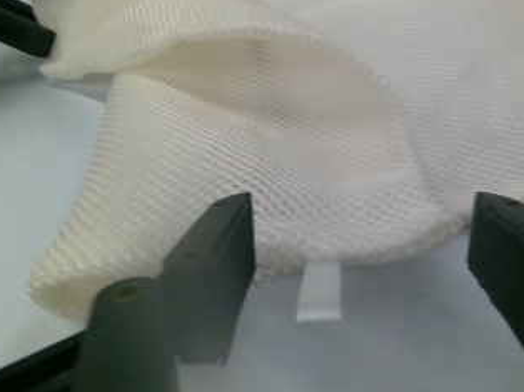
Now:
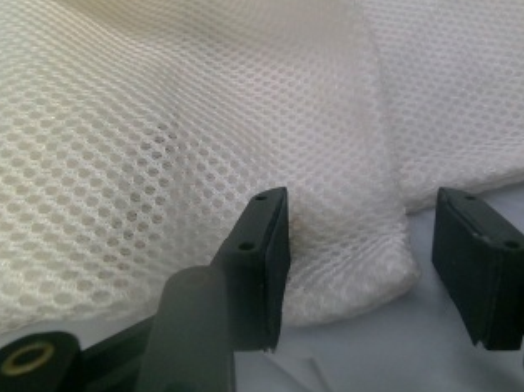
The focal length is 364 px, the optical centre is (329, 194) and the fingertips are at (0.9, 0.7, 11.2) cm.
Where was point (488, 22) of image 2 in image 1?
[491, 94]
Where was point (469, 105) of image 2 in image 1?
[477, 157]
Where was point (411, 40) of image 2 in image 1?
[432, 108]
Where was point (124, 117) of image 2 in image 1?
[226, 157]
